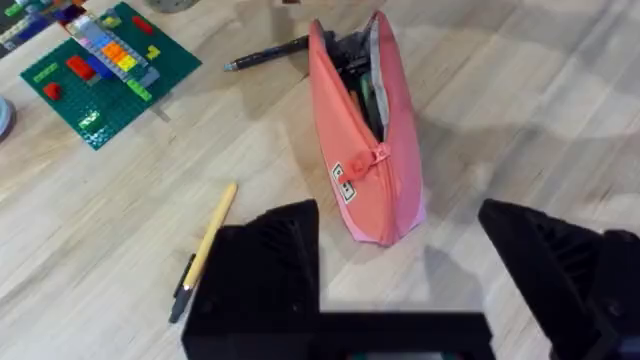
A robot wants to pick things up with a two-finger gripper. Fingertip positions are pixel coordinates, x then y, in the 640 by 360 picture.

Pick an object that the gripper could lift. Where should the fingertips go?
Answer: [[72, 141], [116, 106]]

